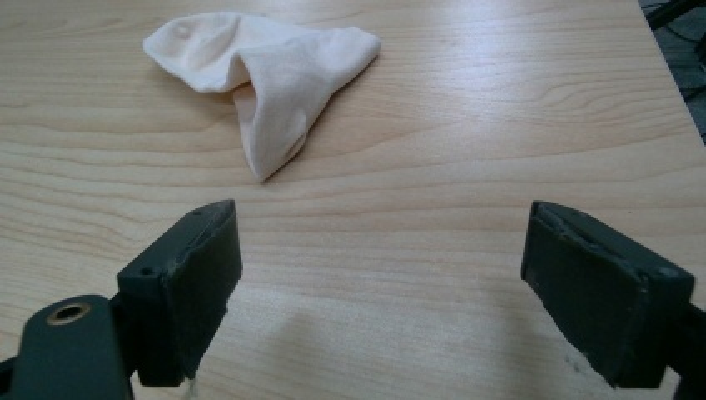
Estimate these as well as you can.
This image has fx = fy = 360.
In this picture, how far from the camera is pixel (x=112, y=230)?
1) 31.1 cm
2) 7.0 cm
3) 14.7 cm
3)

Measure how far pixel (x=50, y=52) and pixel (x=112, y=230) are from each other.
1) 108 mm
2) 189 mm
2)

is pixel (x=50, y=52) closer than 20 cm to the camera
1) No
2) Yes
1)

